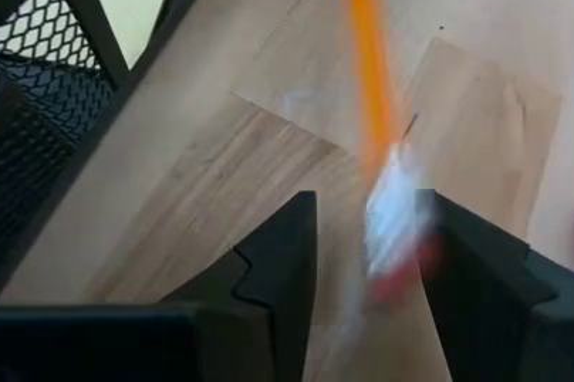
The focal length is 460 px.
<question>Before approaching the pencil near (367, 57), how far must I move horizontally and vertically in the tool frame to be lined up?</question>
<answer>right: 0.2 cm, up: 2.9 cm</answer>
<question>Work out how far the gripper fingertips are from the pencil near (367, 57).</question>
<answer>around 4.8 cm</answer>
